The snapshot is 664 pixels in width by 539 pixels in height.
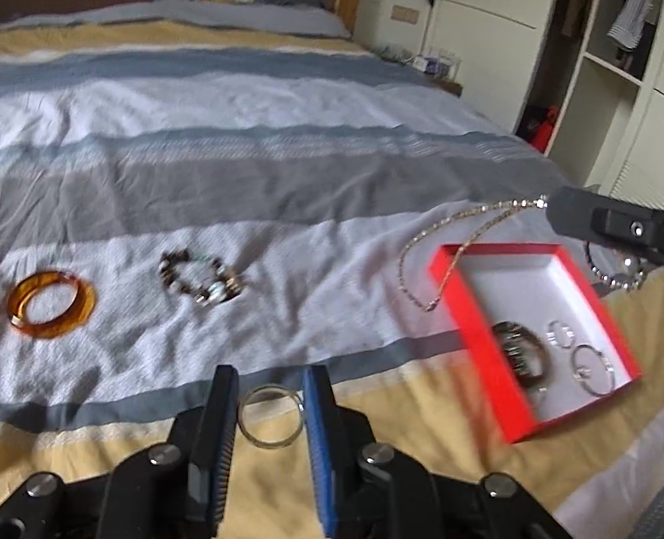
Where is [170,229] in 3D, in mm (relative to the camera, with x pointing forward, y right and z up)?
(386, -162, 41)

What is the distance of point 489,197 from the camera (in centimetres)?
60.2

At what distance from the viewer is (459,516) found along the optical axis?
0.067 m

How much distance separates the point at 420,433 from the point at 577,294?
30.5cm

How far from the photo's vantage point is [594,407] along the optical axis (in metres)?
0.329

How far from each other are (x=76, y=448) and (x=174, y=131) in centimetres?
49.7

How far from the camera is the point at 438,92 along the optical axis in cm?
107.3

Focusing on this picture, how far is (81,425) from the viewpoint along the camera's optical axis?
0.220 m

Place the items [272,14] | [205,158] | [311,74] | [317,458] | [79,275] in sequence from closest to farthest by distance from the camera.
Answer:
[317,458], [79,275], [205,158], [311,74], [272,14]

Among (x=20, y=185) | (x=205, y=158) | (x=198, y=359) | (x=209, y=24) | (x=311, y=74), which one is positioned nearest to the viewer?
(x=198, y=359)

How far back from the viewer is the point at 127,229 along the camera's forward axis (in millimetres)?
371

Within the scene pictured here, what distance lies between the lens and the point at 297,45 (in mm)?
1234

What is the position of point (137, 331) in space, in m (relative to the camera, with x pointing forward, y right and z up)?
(0.287, -0.150, -0.049)

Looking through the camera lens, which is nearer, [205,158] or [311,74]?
[205,158]

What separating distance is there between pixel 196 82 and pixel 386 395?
2.523 ft

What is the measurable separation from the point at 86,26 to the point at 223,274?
123.4cm

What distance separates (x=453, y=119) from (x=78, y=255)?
83.3 cm

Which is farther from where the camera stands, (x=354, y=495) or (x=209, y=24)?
(x=209, y=24)

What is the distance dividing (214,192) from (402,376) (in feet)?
0.966

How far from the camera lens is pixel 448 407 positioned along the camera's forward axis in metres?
0.302

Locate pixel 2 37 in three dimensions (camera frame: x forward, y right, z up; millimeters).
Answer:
(828, -1032, 776)

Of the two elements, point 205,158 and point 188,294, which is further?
point 205,158

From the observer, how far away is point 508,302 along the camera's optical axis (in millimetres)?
425
